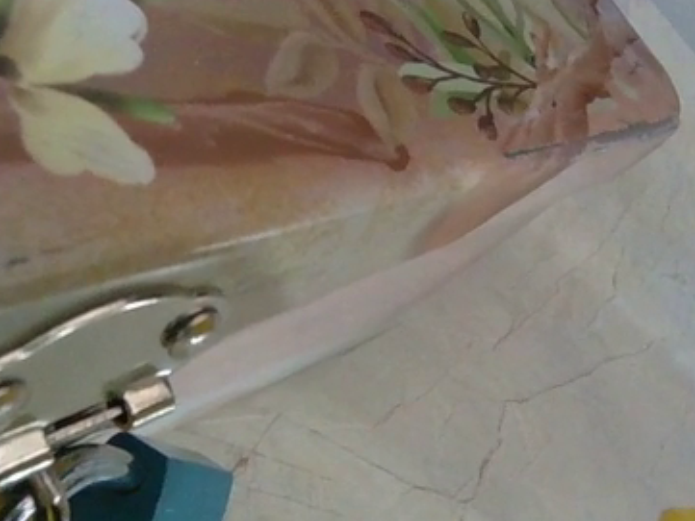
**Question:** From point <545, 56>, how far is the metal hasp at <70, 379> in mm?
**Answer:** about 83 millimetres

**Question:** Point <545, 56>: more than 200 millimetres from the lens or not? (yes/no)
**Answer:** no

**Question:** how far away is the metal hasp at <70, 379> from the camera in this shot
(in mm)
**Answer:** about 64 millimetres

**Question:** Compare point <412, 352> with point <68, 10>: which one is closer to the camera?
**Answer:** point <68, 10>

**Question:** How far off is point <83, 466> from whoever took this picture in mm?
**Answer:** about 72 millimetres

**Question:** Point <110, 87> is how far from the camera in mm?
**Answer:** about 65 millimetres

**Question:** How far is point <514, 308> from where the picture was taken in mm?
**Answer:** about 224 millimetres

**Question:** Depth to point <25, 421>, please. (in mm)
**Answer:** about 65 millimetres

